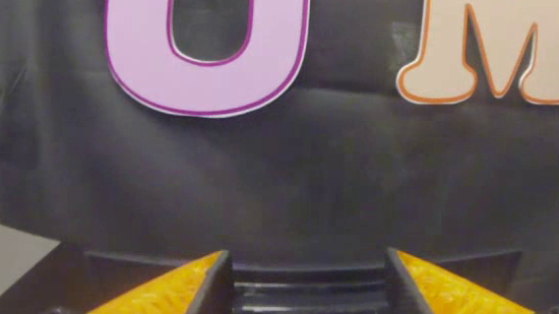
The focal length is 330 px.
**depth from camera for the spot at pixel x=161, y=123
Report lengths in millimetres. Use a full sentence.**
From where the picture was taken, the spot at pixel x=161, y=123 is about 403 millimetres away.

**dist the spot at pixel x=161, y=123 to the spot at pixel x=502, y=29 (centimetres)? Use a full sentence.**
The straight-line distance between the spot at pixel x=161, y=123 and the spot at pixel x=502, y=29 is 44.7 centimetres.

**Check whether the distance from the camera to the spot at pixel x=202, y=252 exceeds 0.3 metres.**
Yes.

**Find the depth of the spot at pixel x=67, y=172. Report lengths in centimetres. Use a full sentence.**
Looking through the camera, the spot at pixel x=67, y=172 is about 43.5 centimetres away.

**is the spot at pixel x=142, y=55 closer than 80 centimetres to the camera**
Yes.

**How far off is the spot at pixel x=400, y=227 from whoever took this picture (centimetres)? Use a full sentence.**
The distance between the lens and the spot at pixel x=400, y=227 is 42.4 centimetres.

